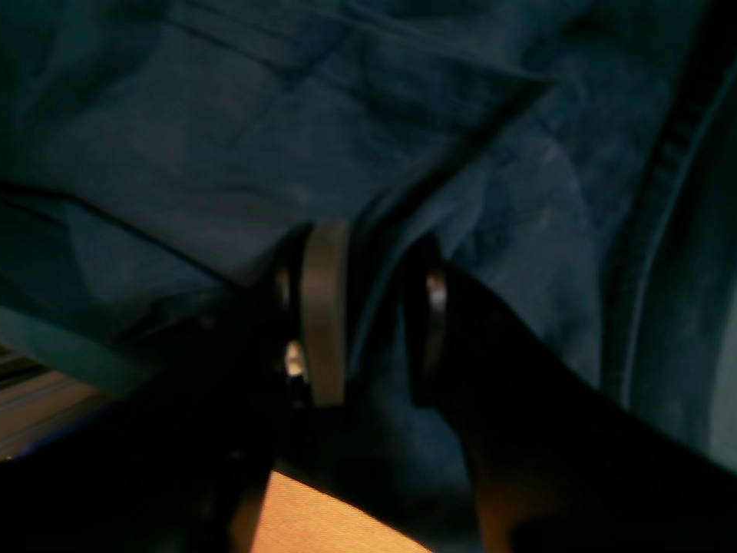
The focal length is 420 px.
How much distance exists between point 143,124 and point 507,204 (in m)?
0.10

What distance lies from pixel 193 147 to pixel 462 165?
0.07 m

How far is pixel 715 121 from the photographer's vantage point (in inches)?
4.26

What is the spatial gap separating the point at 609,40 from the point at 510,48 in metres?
0.03

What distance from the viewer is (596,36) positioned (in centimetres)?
11.3

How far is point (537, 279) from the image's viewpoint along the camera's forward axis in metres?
0.11

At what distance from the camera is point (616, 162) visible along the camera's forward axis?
0.11 meters

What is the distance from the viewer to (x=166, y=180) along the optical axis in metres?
0.12

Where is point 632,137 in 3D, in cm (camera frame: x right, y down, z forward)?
(7.1, -3.7, 11.1)

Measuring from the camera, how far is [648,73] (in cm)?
11.3

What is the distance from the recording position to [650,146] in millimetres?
112

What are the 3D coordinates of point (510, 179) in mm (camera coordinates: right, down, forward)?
(37, -25, 108)

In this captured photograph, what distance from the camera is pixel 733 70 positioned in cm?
10.6
